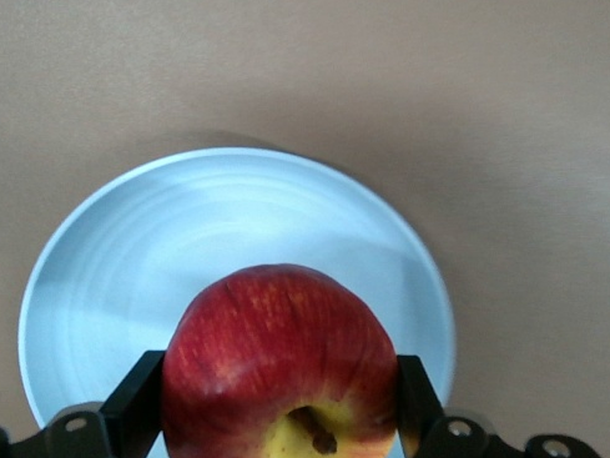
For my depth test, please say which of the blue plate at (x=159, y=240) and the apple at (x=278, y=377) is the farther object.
The blue plate.
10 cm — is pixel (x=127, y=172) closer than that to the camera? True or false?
False.
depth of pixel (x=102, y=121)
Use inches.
Approx. 8.6 in.
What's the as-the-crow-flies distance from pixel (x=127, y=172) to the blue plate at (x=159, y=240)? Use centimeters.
Approx. 3.7 cm.
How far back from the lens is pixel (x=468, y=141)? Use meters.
Approx. 0.224 m.
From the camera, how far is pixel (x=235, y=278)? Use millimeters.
Approx. 137 mm.
